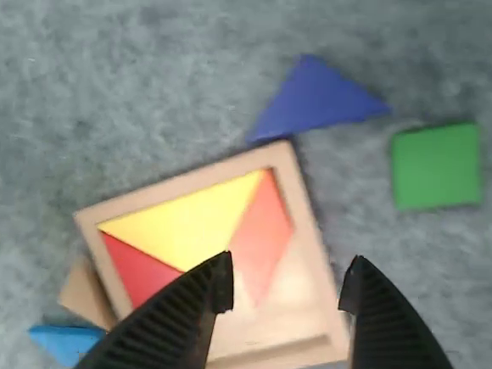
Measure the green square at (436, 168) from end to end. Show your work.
Physical size ≈ 3.9 cm
Endpoints: (434, 126), (438, 207)
Size in pixels = sqrt((438 - 434)^2 + (207 - 126)^2) = 81 px
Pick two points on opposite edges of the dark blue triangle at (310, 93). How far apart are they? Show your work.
Physical size ≈ 3.4 cm
Endpoints: (302, 55), (318, 127)
Size in pixels = sqrt((318 - 302)^2 + (127 - 55)^2) = 74 px
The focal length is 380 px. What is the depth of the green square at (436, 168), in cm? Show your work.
Depth = focal length * physical size / size in pixels = 380 * 3.9 / 81 = 18.3 cm
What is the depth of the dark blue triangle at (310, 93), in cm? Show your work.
Depth = focal length * physical size / size in pixels = 380 * 3.4 / 74 = 17.5 cm
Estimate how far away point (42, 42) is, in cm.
23.0
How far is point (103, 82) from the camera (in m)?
0.225
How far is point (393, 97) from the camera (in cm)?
18.3
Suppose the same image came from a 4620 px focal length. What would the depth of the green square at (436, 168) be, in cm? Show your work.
Depth = focal length * physical size / size in pixels = 4620 * 3.9 / 81 = 222.4 cm
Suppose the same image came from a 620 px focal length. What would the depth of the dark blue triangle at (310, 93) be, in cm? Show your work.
Depth = focal length * physical size / size in pixels = 620 * 3.4 / 74 = 28.5 cm
